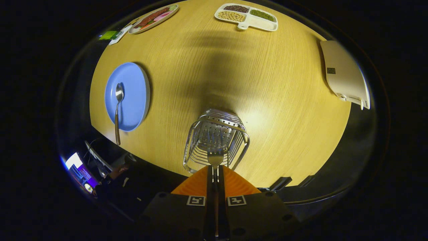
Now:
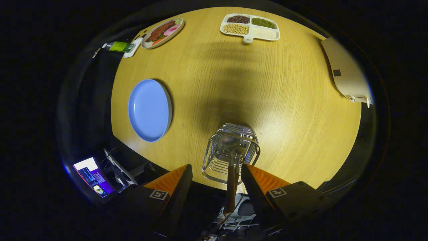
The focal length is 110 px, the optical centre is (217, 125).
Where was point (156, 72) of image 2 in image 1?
[138, 55]
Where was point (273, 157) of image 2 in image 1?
[258, 147]
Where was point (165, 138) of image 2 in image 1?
[142, 126]
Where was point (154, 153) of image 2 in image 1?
[132, 143]
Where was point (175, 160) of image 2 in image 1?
[154, 151]
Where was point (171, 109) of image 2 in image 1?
[149, 93]
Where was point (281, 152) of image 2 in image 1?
[266, 142]
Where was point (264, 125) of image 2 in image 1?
[251, 113]
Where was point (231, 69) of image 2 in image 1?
[219, 52]
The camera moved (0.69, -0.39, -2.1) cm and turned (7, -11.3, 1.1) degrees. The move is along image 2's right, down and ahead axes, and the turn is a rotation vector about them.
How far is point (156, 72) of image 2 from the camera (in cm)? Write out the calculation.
Match in image 1: (138, 55)
Lens distortion: too large to triangulate
Depth ≈ 26.5 cm
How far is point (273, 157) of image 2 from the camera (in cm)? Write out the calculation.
Match in image 1: (258, 147)
Lens distortion: too large to triangulate
Depth ≈ 22.9 cm
